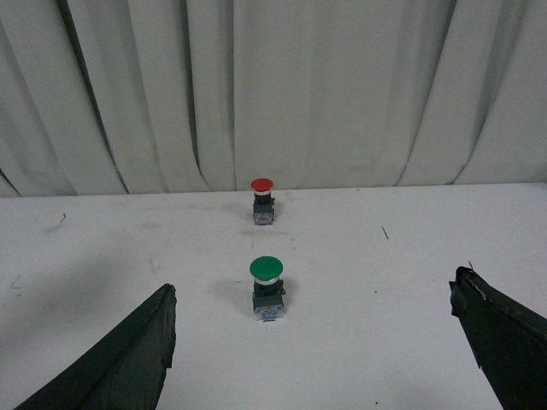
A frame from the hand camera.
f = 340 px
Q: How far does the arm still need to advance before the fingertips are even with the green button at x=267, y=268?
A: 23.1 cm
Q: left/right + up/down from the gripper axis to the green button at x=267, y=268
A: left 1.7 cm / down 18.7 cm
